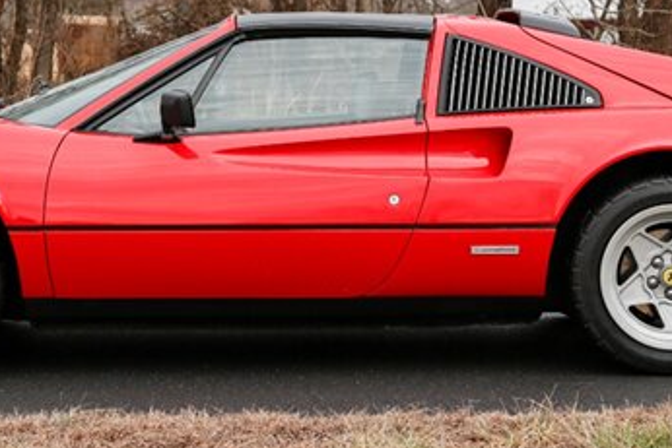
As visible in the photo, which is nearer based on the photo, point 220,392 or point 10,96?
point 220,392

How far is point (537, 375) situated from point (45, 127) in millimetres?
2037

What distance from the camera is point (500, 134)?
20.3 feet

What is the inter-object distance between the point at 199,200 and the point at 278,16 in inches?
33.4

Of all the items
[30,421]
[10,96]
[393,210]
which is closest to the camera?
[30,421]

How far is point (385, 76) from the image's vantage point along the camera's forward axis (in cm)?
622

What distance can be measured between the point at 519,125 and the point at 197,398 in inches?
60.5

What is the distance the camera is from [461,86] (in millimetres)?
6228

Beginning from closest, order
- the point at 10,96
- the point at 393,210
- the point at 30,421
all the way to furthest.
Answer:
the point at 30,421, the point at 393,210, the point at 10,96

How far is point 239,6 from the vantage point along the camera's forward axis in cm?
1669

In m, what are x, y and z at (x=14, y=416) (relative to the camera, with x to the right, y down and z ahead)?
(-1.01, 0.61, 5.30)

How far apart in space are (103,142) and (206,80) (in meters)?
0.44

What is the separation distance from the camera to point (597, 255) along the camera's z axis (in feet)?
20.0

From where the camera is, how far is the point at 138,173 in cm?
599

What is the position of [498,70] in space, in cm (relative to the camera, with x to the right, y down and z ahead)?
(60, -57, 628)

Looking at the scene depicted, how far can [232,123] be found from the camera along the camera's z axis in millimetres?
6099

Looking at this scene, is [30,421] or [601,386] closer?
[30,421]

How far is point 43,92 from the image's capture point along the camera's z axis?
6637mm

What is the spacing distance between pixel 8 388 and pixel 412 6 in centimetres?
1124

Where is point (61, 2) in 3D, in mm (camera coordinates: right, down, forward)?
(-2755, -2217, 16696)

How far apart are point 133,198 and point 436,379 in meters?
1.30

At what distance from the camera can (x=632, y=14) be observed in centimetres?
1705
